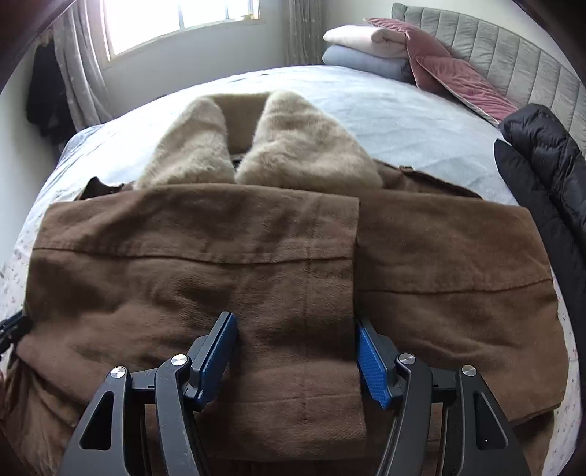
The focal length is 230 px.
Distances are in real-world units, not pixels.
Quick check: how far is the spot at pixel (358,412) from the spot at pixel (401,100)? Roughly is fine. 0.81 m.
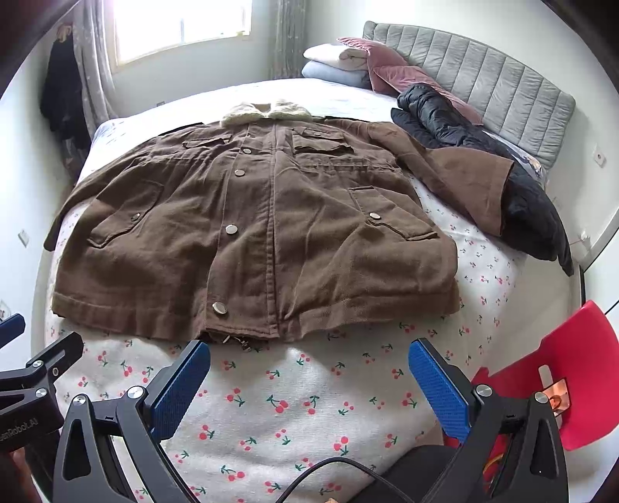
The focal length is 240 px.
Quick check: how far is the spot at pixel (277,193) from the spot at pixel (486,228)? Roughly is fine. 0.39 m.
